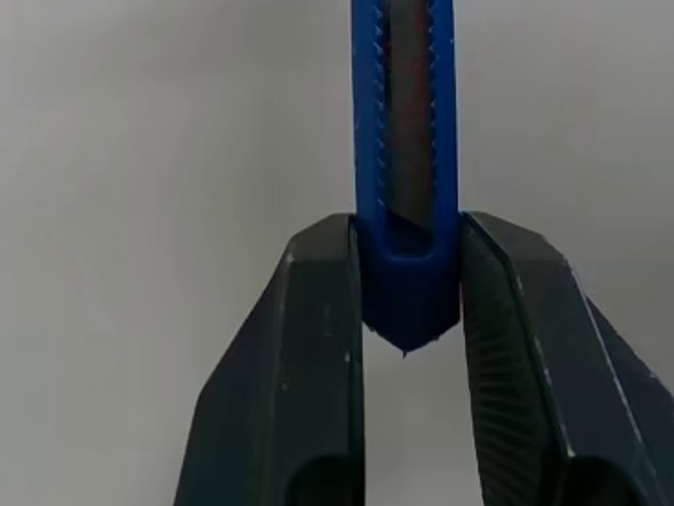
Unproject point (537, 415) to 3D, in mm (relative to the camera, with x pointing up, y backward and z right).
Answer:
(-14, -64, 17)

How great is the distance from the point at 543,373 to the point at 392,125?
0.043 metres

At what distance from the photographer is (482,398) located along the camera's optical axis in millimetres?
80

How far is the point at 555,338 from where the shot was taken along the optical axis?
0.068 meters

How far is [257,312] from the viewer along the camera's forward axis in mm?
74

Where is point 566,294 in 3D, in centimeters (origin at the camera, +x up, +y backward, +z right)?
(-0.4, -7.2, 2.3)

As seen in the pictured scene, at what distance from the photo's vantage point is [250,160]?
0.124 m

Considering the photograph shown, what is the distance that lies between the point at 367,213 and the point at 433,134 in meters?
0.014

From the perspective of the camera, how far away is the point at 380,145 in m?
0.094

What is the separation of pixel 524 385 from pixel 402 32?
2.11 inches

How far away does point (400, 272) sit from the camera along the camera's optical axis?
0.092 m

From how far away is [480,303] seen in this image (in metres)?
0.082

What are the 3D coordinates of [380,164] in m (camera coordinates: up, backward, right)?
(0.012, -0.094, 0.006)

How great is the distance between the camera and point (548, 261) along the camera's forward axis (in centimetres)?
7.7

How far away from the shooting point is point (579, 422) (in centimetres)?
6.1
